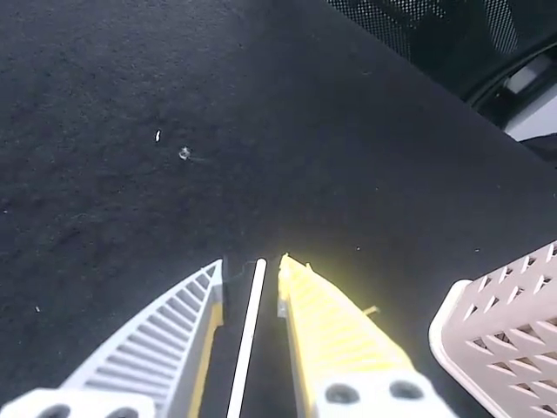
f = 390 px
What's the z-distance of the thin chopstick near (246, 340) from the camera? 0.21 metres
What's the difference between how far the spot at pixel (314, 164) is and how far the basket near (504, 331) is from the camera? 0.09 metres
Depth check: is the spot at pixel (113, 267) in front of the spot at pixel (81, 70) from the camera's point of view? yep
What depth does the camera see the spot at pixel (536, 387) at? 0.20 metres
